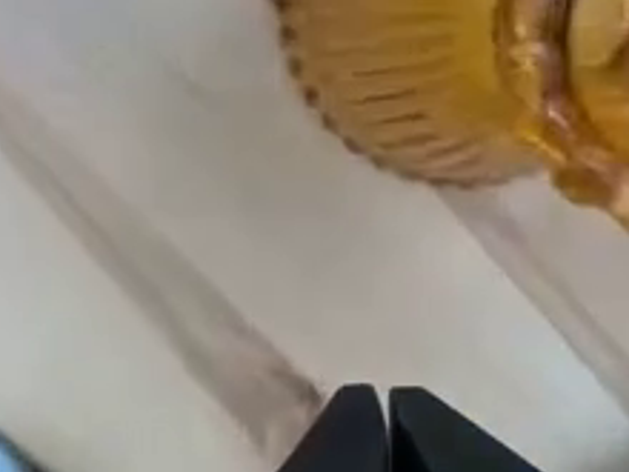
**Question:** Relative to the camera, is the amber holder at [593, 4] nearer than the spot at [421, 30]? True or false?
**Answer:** True

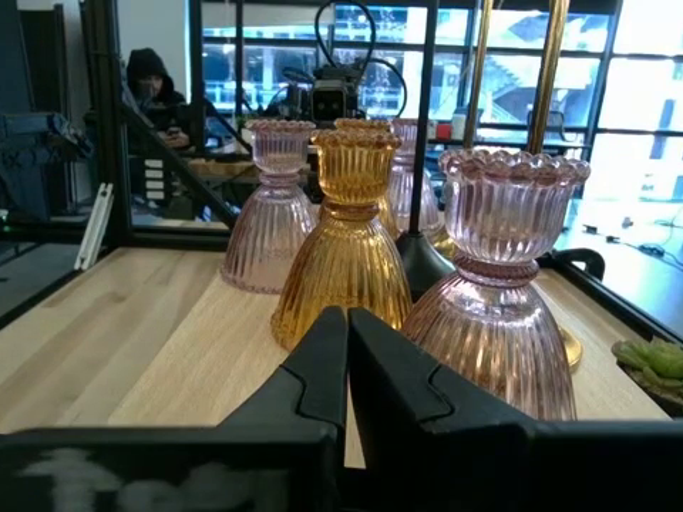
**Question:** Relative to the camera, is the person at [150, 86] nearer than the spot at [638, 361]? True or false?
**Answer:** False

